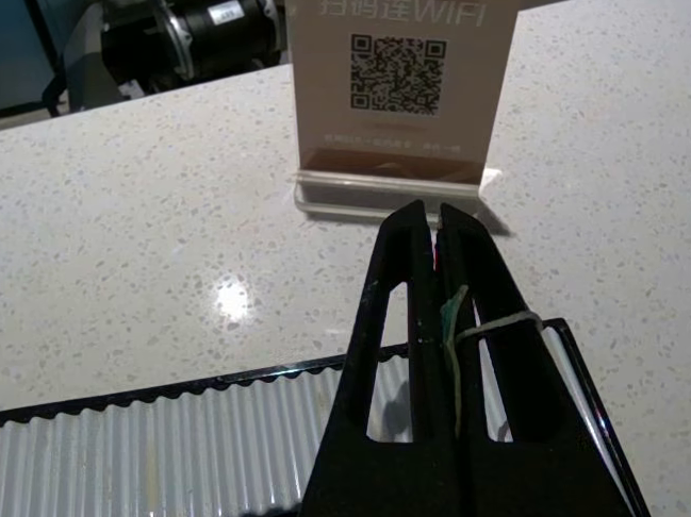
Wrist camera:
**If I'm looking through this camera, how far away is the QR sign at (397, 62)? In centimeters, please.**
around 32.4 cm

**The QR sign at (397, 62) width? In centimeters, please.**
around 4.3 cm

